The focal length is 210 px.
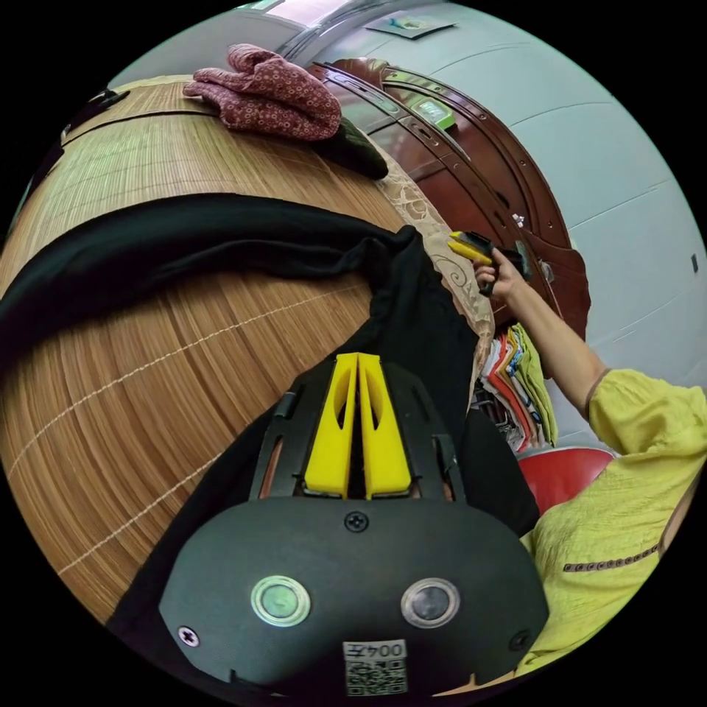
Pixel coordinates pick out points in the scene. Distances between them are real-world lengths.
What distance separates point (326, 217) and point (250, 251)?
13.6 cm

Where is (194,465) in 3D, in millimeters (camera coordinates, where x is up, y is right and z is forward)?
(-61, -94, 90)

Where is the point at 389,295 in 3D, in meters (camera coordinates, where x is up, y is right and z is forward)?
(0.085, 0.045, 0.266)

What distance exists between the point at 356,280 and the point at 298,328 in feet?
0.394

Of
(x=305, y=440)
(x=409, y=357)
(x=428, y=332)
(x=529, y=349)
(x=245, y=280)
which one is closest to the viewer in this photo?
(x=305, y=440)

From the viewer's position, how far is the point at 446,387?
309 mm

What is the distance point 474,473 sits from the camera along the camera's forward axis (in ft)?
1.034

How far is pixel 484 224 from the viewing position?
612 millimetres

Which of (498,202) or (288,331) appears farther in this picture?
(498,202)

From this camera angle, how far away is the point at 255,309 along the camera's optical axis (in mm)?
153

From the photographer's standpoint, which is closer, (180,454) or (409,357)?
(180,454)

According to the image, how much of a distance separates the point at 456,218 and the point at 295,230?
0.757 metres

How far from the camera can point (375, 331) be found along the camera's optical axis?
0.232 metres

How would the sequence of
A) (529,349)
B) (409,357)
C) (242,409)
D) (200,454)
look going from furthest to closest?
(529,349) > (409,357) > (242,409) > (200,454)

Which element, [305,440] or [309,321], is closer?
[305,440]

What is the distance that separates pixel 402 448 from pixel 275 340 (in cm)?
12.6

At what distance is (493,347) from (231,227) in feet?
2.859

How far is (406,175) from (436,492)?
3.133 ft

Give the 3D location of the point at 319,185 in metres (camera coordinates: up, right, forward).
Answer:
(0.327, -0.068, 0.304)

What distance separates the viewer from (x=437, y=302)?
39.7cm

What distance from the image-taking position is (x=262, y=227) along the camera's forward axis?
6.30 inches

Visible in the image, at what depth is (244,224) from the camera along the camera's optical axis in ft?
0.482

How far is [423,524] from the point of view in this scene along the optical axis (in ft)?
0.145
